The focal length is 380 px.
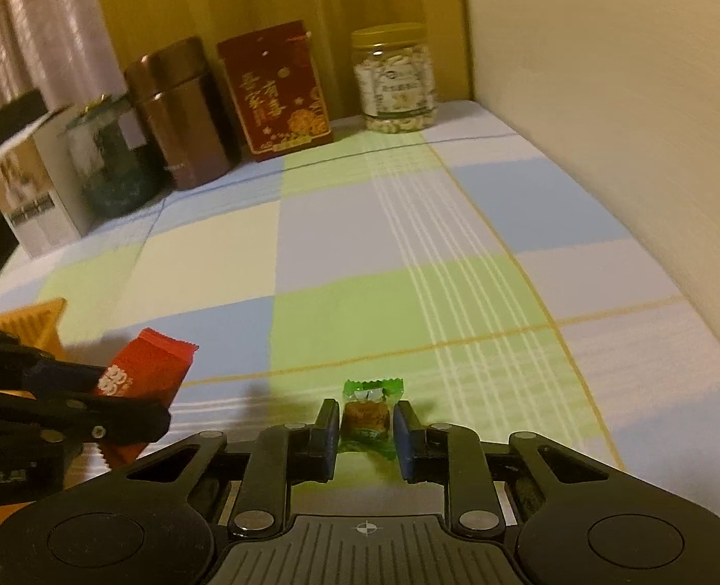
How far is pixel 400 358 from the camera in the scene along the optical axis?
0.215m

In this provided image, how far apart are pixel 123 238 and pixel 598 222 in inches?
20.08

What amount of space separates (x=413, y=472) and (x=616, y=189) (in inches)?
12.17

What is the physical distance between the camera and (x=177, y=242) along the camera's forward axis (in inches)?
14.34

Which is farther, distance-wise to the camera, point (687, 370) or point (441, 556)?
point (687, 370)

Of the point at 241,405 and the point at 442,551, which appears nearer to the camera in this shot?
the point at 442,551

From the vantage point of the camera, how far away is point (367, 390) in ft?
0.496

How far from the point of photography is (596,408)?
6.57 inches

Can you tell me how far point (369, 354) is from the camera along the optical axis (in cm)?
22.2

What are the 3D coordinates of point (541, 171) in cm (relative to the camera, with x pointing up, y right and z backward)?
(12.5, 18.2, -34.4)

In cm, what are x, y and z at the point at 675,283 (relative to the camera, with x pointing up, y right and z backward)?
(1.1, 23.4, -21.4)

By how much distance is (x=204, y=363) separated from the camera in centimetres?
23.9

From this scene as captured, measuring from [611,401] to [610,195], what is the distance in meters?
0.204

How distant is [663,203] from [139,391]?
345mm

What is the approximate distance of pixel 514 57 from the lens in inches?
14.56

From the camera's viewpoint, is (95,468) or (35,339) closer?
(95,468)

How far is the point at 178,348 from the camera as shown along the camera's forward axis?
0.152 m

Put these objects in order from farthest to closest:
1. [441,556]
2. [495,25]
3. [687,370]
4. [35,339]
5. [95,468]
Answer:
[495,25] → [35,339] → [95,468] → [687,370] → [441,556]

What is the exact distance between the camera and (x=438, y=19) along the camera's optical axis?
440 millimetres

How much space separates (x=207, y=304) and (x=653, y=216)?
356mm

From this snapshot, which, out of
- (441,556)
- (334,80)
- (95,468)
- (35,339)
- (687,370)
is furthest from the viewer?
(334,80)

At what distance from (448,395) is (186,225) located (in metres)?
0.334

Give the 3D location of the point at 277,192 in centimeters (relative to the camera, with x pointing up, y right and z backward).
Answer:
(10.7, -8.8, -39.4)
